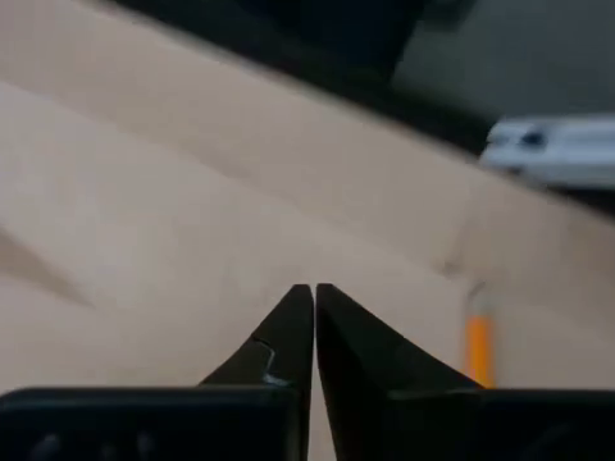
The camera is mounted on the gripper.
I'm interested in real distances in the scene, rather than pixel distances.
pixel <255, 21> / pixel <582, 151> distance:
155mm
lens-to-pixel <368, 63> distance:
200mm
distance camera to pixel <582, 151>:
174mm
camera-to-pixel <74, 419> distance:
33mm
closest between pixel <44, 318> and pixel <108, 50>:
pixel <44, 318>
